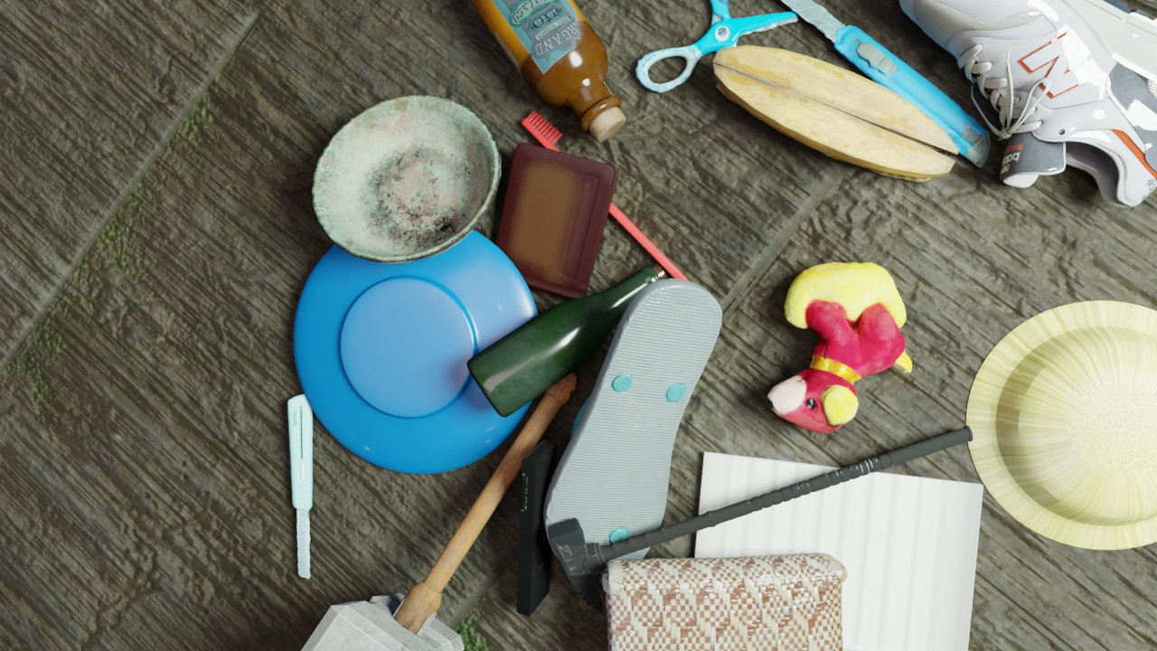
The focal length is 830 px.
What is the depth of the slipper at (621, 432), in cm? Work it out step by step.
Edge pixels: (671, 279), (577, 584)
Real span across the line of sight: about 24.6 cm
Apparent span = sqrt((671 - 577)^2 + (584 - 279)^2) = 319 px
Distance from the camera = focal length * real span / apparent span = 830 * 24.6 / 319 = 64.0 cm
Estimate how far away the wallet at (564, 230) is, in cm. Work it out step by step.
Edge pixels: (568, 154), (533, 289)
Real span across the line of sight: about 11.5 cm
Apparent span = sqrt((568 - 533)^2 + (289 - 154)^2) = 139 px
Distance from the camera = focal length * real span / apparent span = 830 * 11.5 / 139 = 68.7 cm
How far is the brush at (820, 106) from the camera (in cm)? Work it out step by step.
Edge pixels: (718, 52), (951, 169)
Real span across the line of sight: about 20.0 cm
Apparent span = sqrt((951 - 718)^2 + (169 - 52)^2) = 261 px
Distance from the camera = focal length * real span / apparent span = 830 * 20.0 / 261 = 63.6 cm
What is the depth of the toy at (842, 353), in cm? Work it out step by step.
Edge pixels: (834, 262), (833, 431)
Real span across the line of sight: about 12.9 cm
Apparent span = sqrt((834 - 833)^2 + (431 - 262)^2) = 169 px
Distance from the camera = focal length * real span / apparent span = 830 * 12.9 / 169 = 63.4 cm
